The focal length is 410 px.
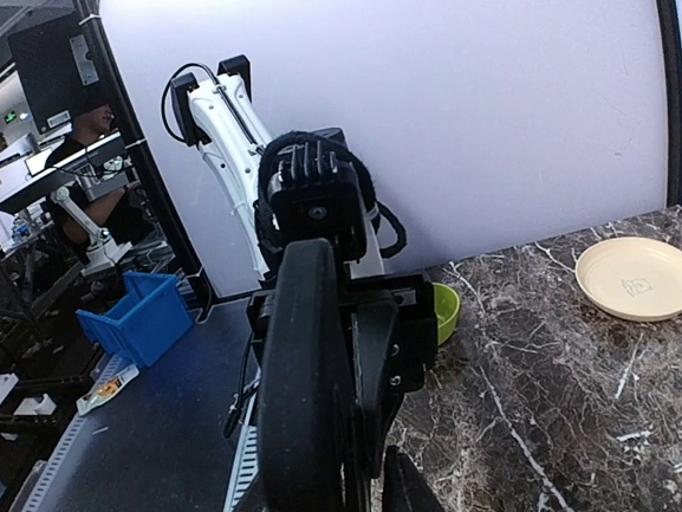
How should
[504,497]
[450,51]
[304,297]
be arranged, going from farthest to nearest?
[450,51] → [504,497] → [304,297]

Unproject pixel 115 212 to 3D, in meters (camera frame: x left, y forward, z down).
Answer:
(0.846, 1.357, -0.168)

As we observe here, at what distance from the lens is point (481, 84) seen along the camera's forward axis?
1.978ft

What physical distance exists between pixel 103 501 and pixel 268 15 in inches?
29.45

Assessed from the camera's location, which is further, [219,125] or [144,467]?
[144,467]

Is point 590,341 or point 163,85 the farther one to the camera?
point 163,85

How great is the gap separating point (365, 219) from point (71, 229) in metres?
1.357

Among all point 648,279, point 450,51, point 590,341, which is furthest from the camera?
point 450,51

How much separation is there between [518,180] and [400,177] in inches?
8.61

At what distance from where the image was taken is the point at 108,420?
553mm

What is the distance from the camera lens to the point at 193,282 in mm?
776

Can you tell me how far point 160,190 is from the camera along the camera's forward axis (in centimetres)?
69.3

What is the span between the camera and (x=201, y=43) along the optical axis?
0.576 meters

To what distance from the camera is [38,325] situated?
294.1cm

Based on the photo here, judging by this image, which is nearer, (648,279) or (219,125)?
(219,125)

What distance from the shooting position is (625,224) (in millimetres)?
626

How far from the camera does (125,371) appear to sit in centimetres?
65.2

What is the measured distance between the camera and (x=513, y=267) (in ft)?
2.047

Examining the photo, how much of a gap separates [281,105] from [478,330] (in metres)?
0.458

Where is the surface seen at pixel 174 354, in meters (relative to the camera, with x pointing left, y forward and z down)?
(0.302, 0.679, 0.177)

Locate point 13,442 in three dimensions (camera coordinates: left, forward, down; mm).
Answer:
(634, 547, 357)

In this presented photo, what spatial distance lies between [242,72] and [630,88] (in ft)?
2.238

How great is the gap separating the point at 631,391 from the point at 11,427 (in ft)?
3.356
